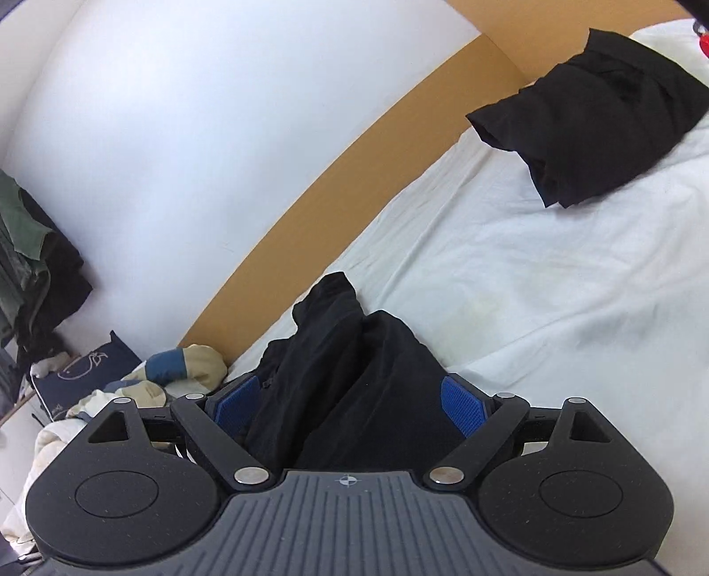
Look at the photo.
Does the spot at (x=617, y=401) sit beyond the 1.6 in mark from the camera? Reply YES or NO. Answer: YES.
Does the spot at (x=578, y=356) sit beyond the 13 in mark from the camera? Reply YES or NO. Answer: NO.
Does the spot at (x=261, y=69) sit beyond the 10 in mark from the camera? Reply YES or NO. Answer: YES.
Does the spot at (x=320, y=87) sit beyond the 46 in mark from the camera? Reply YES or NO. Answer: NO.
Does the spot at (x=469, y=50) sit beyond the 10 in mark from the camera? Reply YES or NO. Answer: YES.
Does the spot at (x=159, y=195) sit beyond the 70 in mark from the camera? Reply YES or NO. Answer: NO.
